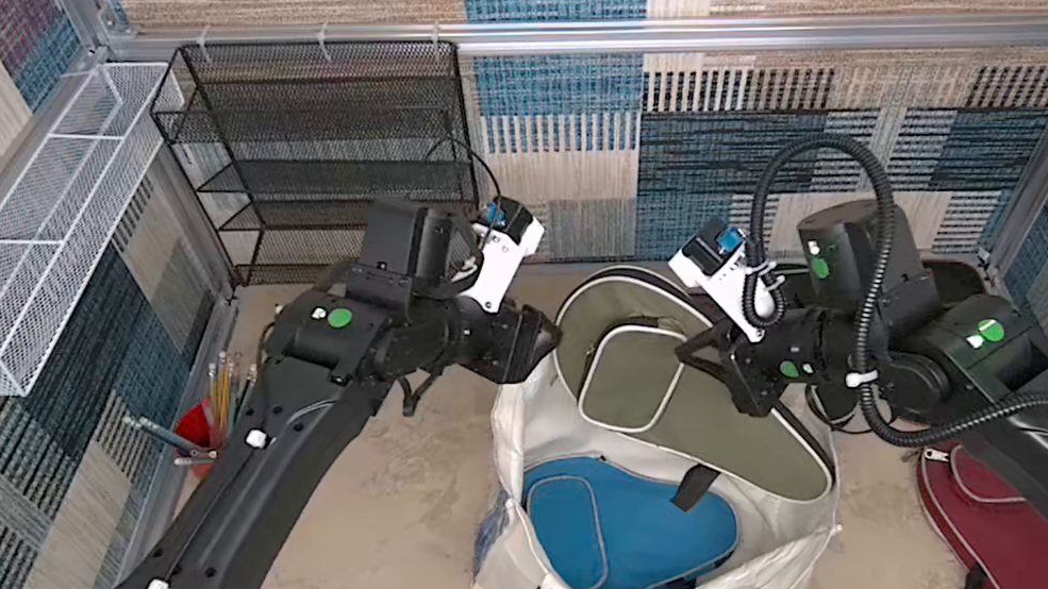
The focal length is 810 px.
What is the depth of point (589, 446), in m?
0.973
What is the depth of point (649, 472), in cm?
96.7
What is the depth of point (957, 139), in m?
1.114
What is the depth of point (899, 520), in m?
0.965
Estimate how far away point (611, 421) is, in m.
0.772
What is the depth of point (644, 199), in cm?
117.9
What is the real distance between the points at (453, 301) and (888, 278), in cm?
33.2
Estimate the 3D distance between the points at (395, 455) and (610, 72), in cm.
55.8
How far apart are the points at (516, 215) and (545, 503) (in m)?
0.407
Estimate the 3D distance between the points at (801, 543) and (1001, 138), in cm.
72.3
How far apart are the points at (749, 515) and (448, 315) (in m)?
0.487
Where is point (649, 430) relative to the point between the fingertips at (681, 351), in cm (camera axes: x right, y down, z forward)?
-2.2, 7.6, 6.7
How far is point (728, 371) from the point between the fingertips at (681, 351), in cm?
10.7
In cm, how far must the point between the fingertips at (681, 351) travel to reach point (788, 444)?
12.1
